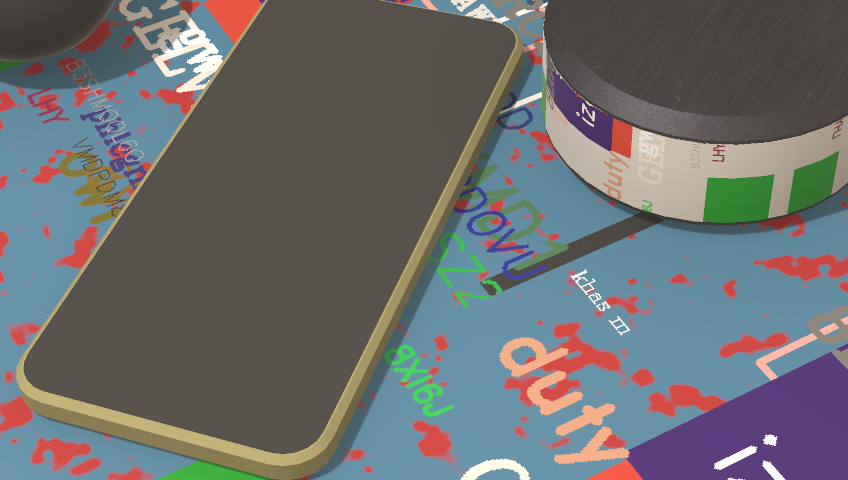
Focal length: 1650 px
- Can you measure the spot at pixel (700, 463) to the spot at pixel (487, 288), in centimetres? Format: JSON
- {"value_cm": 6.8}
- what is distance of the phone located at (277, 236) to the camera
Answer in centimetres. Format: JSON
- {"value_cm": 39.1}
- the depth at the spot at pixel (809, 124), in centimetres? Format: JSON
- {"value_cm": 37.6}
